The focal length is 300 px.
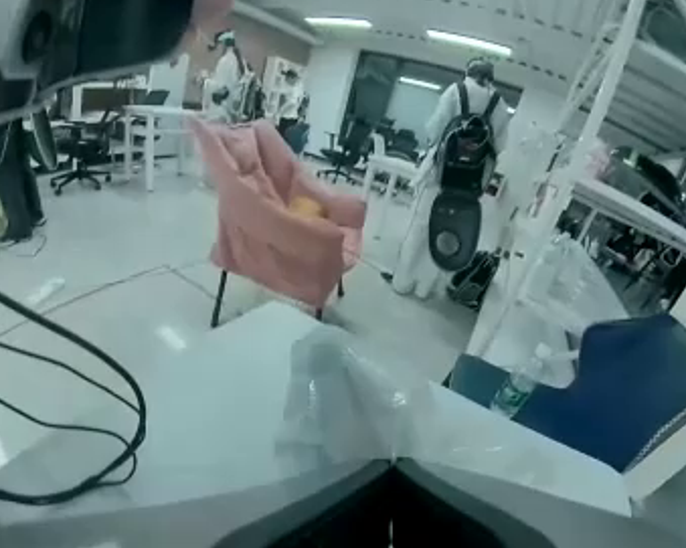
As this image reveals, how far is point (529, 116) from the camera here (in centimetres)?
431.8

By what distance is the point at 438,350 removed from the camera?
1633 mm

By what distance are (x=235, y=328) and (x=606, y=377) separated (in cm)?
83.9

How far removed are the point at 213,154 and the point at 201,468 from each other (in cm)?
112.9

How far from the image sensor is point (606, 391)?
55.7cm

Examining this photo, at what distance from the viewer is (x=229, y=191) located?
1.124m

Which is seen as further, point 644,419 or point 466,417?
point 644,419

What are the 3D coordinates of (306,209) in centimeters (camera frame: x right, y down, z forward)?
(-17.9, -31.6, 151.1)

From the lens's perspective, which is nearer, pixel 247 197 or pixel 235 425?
pixel 235 425

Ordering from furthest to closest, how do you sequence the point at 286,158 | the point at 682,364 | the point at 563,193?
the point at 286,158, the point at 563,193, the point at 682,364

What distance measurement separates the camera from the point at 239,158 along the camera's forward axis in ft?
4.104

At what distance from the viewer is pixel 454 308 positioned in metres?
2.096

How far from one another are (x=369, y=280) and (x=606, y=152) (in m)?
1.631

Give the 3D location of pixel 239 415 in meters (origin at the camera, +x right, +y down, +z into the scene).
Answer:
(-0.108, 0.139, 0.288)

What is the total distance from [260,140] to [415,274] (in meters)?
1.263

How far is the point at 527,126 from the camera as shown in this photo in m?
4.373

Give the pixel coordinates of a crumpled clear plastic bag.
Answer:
(322, 389)

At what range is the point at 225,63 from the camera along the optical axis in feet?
9.315
